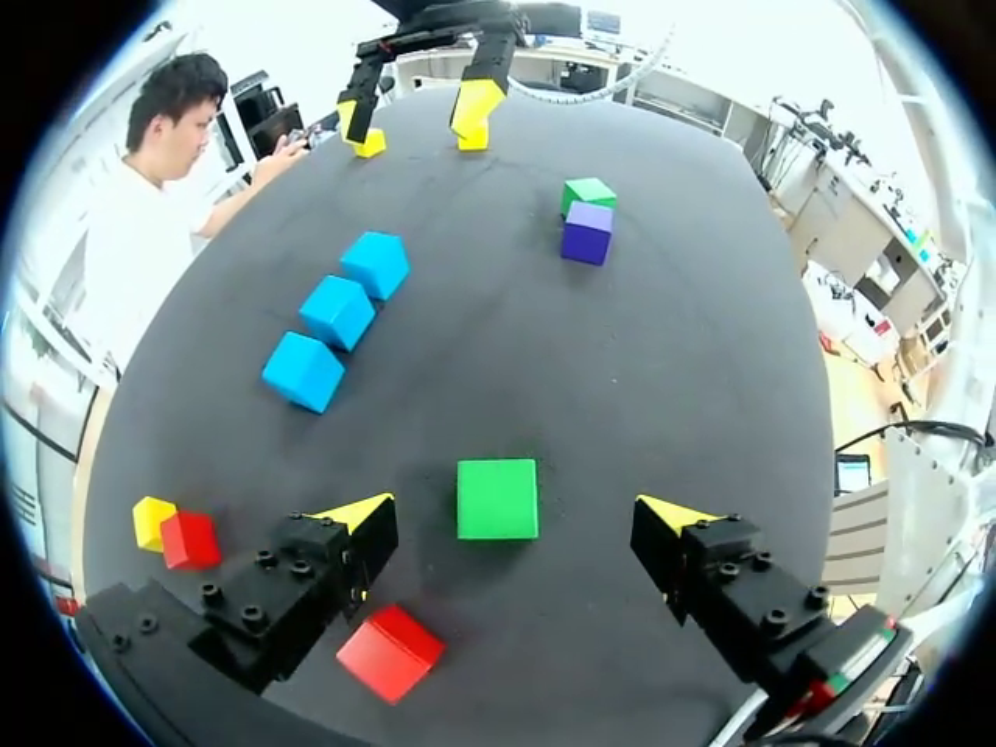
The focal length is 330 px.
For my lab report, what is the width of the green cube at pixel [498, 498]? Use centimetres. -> I'd say 3.0 cm.
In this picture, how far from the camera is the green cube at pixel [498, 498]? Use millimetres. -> I'd estimate 117 mm.
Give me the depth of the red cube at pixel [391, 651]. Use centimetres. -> Maybe 8.7 cm.
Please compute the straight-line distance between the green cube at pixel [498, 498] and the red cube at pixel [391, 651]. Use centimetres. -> I'd say 7.8 cm.
